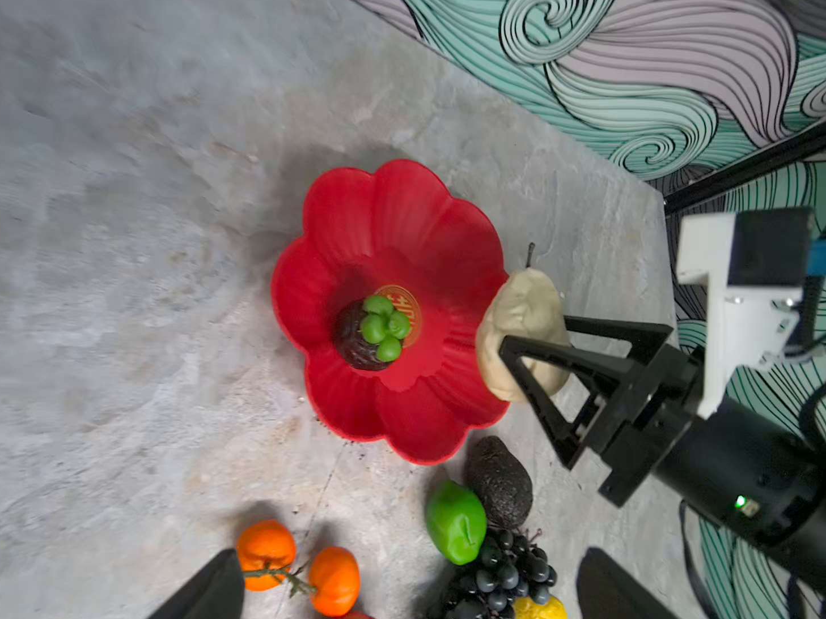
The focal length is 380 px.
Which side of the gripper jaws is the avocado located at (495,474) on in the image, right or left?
right
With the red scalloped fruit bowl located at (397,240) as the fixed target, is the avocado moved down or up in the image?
up
